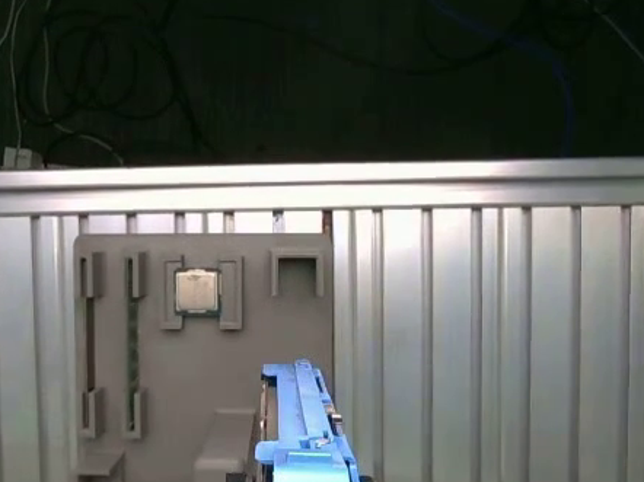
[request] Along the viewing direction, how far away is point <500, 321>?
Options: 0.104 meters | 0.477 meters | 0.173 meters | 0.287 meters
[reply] 0.477 meters
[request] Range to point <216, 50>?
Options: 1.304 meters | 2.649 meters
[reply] 1.304 meters
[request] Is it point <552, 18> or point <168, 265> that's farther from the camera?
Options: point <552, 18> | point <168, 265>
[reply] point <552, 18>
